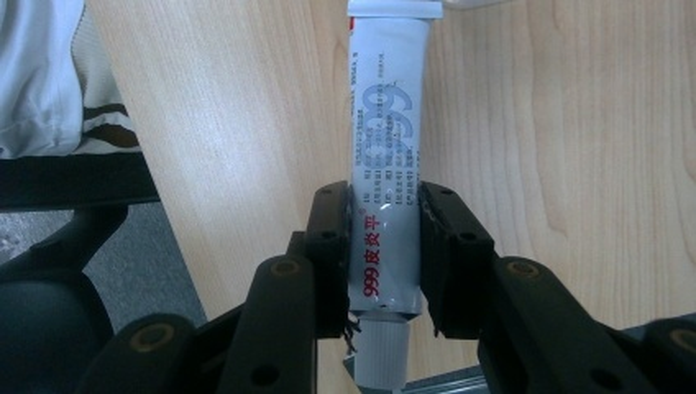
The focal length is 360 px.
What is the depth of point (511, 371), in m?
0.065
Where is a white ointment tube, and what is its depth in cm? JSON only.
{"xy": [386, 148], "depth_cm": 9.6}
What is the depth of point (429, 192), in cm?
9.8
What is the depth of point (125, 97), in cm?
20.2
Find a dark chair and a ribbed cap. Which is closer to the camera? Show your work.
Dark chair: pixel (51, 271), depth ≈ 22.6 cm
Ribbed cap: pixel (381, 352), depth ≈ 9.3 cm
Comparison: 9.3 < 22.6
Answer: ribbed cap
